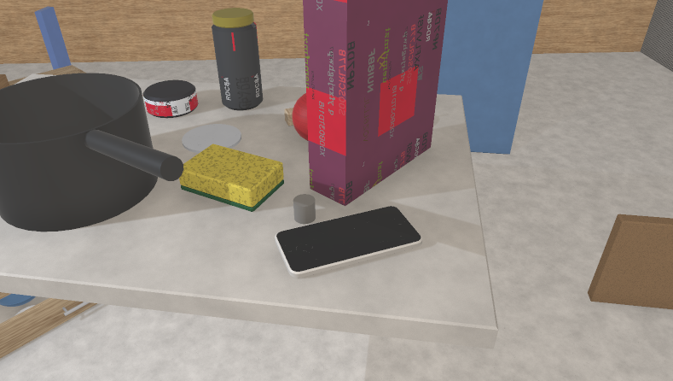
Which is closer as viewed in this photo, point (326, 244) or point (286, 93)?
point (326, 244)

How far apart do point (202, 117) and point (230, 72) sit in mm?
88

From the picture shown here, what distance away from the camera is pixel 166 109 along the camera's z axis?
0.81 m

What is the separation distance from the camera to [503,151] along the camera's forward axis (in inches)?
98.36

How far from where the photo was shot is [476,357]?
1.50 meters

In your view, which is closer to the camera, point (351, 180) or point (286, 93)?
point (351, 180)

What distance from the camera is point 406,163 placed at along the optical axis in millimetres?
694

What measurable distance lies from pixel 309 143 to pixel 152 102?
0.34m

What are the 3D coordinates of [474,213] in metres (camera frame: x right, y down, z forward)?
(0.164, 0.027, 0.602)

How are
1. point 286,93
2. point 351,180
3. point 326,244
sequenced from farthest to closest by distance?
point 286,93, point 351,180, point 326,244

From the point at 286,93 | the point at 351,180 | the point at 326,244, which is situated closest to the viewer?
the point at 326,244

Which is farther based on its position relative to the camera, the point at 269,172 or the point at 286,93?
the point at 286,93

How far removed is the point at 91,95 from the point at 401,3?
0.43 meters

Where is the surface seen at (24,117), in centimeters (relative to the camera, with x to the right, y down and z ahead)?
(-41.2, -9.6, 65.9)

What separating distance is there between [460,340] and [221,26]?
1.862ft

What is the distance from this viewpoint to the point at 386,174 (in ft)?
2.17

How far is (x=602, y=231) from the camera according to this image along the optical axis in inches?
78.61

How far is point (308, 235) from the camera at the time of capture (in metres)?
0.55

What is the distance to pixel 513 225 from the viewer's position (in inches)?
80.07

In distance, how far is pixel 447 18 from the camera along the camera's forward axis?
7.183 ft

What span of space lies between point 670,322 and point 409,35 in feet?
5.04

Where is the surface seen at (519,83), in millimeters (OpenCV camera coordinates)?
(830, -484, 2301)

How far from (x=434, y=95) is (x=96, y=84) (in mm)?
457
